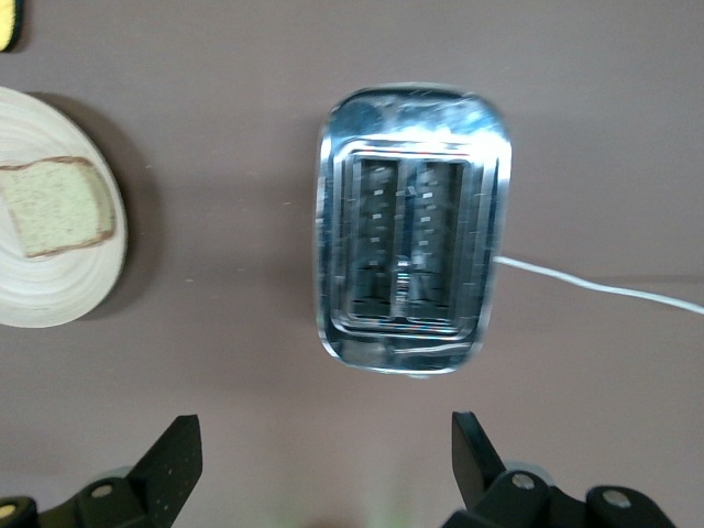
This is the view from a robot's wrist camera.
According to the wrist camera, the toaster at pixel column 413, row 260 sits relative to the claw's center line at 4.1 cm up.
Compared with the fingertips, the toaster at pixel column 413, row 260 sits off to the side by 6.2 cm right.
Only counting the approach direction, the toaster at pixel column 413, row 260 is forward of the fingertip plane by 20.5 cm.
